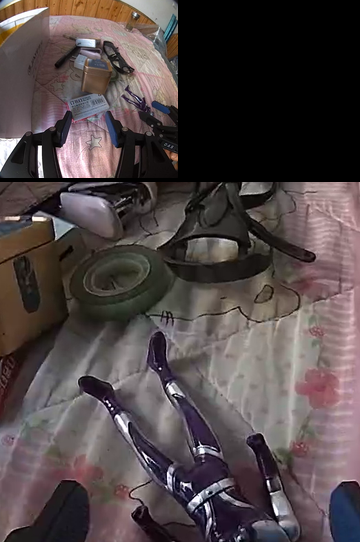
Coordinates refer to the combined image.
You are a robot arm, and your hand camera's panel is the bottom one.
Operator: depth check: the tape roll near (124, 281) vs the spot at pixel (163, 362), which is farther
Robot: the tape roll near (124, 281)
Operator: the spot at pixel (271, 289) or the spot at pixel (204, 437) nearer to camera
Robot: It looks like the spot at pixel (204, 437) is nearer.
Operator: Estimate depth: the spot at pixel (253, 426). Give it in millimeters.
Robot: About 148 mm.
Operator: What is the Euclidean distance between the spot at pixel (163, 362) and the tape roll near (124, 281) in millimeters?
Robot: roughly 61 mm
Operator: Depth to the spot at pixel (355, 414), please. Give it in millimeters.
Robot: The spot at pixel (355, 414) sits about 143 mm away.
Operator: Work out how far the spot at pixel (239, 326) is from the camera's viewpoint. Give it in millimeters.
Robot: Roughly 178 mm.
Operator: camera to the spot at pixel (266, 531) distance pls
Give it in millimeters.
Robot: Roughly 112 mm.
